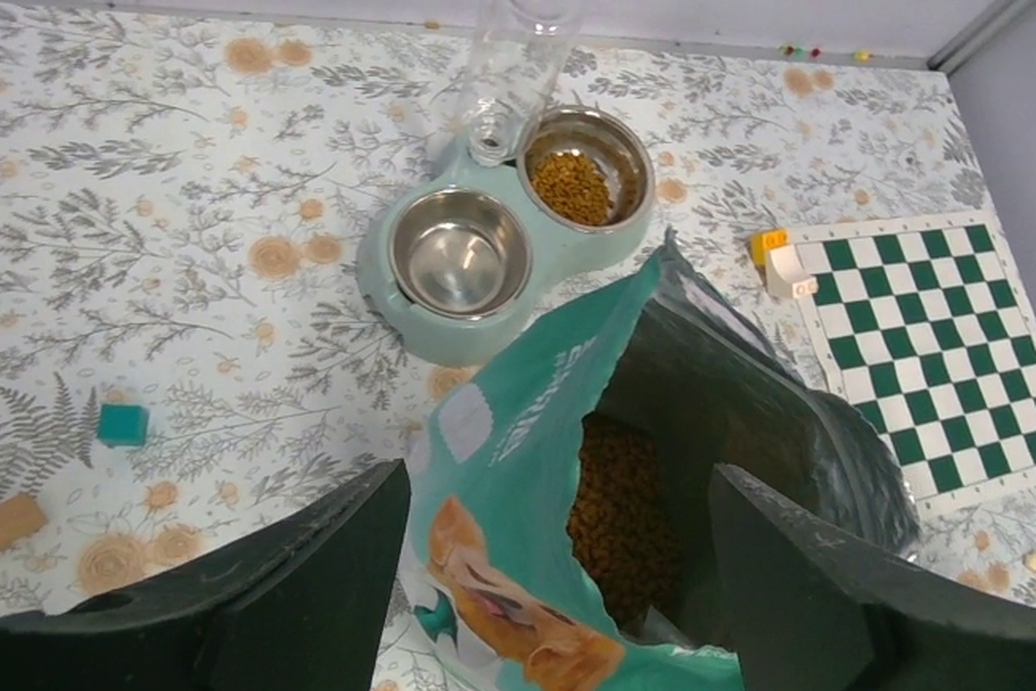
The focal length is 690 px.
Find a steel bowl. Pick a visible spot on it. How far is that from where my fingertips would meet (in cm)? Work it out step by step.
Where the fingertips would meet: pixel (556, 475), depth ≈ 14.9 cm
Steel bowl: pixel (457, 238), depth ≈ 60.1 cm
Ahead = object depth − fingertip depth = 60.1 − 14.9 = 45.2 cm
Right of the fingertips ≈ -9.4 cm
Down from the fingertips ≈ -15.1 cm
Total distance = √(ahead² + right² + down²) = √(45.2² + (-9.4)² + (-15.1)²) = 48.6 cm
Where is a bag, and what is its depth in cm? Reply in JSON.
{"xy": [715, 386], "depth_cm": 27.6}
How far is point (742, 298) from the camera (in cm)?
70.9
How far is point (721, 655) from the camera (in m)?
0.205
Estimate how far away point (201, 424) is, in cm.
52.2
